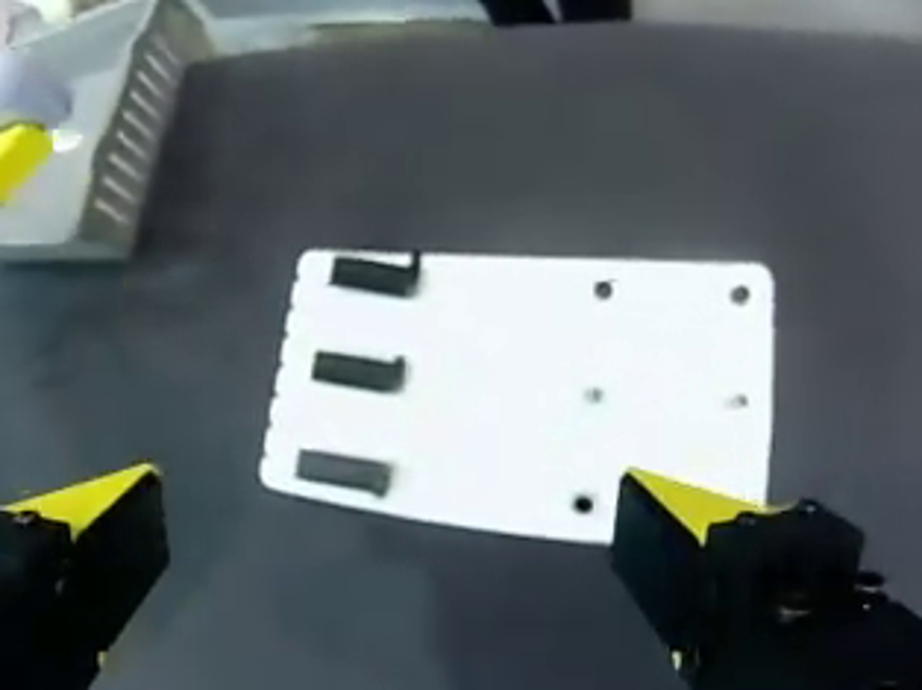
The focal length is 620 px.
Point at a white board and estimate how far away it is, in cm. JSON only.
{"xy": [559, 371], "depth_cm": 33.8}
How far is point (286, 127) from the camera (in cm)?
47.2
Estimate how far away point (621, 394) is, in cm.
32.1
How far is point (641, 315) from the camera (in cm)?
33.3
